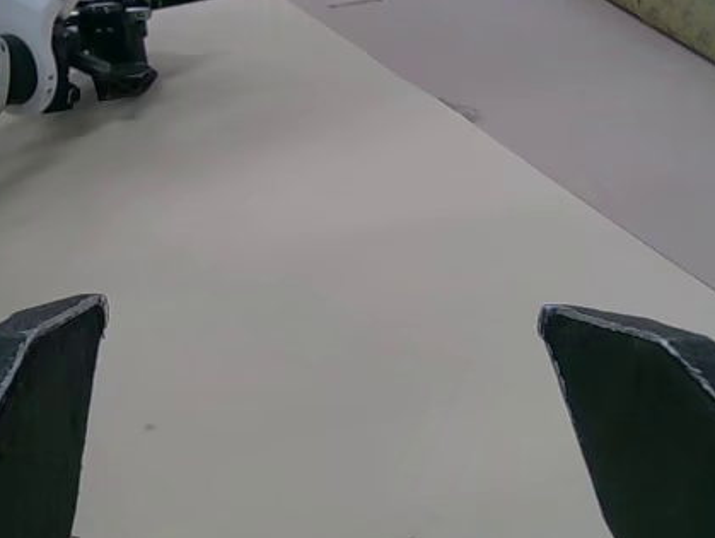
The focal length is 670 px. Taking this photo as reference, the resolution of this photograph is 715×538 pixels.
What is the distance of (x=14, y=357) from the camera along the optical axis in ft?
0.22

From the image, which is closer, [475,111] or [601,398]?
[601,398]

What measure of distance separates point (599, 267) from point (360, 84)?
243mm

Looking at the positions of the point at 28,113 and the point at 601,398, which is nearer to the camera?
the point at 601,398

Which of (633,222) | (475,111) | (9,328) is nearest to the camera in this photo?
(9,328)

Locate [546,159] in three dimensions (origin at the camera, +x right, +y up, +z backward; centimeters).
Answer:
(11.8, 6.8, -42.8)

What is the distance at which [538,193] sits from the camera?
1.309ft

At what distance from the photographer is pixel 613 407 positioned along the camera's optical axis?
0.287 ft

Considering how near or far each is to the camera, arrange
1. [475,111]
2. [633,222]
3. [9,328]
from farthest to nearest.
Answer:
1. [475,111]
2. [633,222]
3. [9,328]

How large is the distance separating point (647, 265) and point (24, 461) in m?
0.34

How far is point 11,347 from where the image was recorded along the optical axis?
69 mm

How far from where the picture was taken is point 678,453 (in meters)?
0.08

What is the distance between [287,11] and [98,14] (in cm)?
22.5

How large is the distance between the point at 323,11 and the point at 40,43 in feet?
0.97

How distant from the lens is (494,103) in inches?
19.09

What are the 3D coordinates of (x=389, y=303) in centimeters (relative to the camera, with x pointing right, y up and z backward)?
(1.6, -1.6, -32.7)

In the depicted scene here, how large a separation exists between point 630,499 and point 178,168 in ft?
1.23

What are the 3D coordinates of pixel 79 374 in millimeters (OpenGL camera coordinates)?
(-37, -14, -86)

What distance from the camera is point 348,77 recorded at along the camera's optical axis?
0.52 metres

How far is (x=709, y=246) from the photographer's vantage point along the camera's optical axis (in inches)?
14.27

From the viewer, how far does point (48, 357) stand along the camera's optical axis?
0.243 feet

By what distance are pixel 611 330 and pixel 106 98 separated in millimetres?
476

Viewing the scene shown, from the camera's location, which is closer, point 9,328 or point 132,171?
point 9,328
